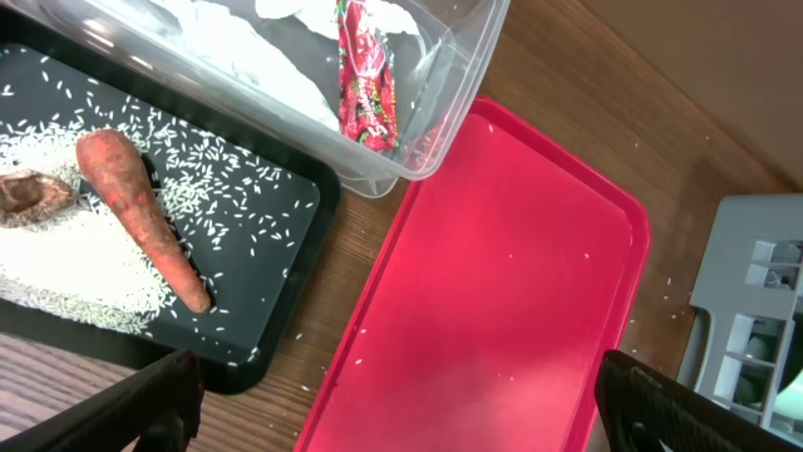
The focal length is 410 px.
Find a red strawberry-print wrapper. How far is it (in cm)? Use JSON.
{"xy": [366, 113], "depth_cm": 35.7}
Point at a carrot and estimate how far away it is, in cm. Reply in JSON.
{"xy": [109, 161], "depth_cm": 27.1}
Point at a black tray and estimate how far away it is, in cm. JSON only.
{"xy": [257, 295], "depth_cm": 33.5}
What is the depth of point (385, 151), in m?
0.37
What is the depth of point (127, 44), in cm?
25.4
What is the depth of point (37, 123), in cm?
28.4
